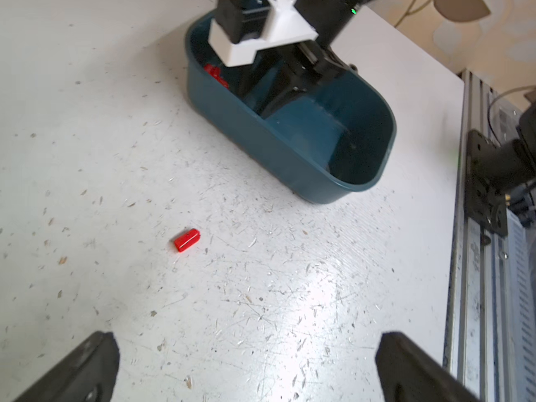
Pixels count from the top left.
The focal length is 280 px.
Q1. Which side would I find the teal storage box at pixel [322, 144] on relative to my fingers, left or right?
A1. Right.

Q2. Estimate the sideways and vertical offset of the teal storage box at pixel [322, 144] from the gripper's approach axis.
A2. Right 0.098 m, then down 0.030 m.

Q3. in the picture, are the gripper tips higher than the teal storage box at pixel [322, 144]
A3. No.

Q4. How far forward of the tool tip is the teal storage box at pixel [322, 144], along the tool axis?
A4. 0.288 m.

